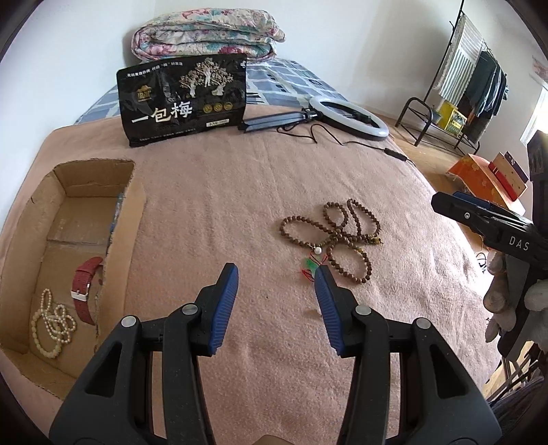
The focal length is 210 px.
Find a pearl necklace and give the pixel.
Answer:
(50, 322)

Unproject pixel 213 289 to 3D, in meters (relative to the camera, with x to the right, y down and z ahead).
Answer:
(-0.028, 0.034, 0.091)

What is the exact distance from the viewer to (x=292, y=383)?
148mm

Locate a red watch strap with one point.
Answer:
(85, 288)

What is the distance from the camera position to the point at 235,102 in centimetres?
35.4

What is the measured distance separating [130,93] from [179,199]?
0.21 meters

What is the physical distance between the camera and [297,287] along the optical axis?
0.21 m

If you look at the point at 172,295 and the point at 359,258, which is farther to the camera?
the point at 359,258

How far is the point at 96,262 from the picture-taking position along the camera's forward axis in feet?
0.43

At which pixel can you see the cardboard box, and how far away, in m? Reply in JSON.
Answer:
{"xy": [137, 205], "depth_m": 0.205}

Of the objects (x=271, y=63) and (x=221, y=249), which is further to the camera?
(x=271, y=63)

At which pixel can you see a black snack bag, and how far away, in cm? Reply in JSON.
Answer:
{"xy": [181, 99], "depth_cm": 30.2}

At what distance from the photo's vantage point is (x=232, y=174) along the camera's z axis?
0.30 metres

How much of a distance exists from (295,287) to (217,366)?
0.11 metres

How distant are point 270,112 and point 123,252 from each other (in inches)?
16.51

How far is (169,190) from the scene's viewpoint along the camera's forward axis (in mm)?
260

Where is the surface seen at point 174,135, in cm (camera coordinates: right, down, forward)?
(-18.4, -14.8, 33.7)

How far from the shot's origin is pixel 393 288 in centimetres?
23.1

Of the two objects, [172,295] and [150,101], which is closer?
[172,295]

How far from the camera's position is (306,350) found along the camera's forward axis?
0.559ft

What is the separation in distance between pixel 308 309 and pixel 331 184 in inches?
8.14
